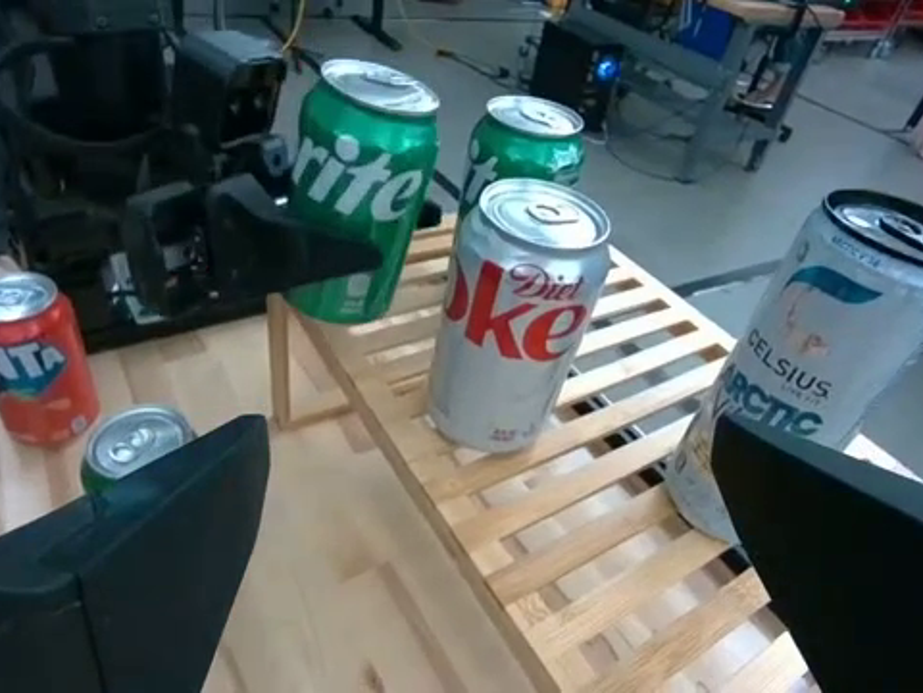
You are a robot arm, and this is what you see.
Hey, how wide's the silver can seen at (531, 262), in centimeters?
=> 6.0 cm
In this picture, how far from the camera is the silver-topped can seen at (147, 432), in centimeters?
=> 34.8 cm
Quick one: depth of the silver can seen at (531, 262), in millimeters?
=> 238 mm
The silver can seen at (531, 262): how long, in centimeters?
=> 12.5 cm
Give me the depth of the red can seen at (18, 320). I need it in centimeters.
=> 40.5 cm
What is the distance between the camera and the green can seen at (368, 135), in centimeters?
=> 26.0 cm
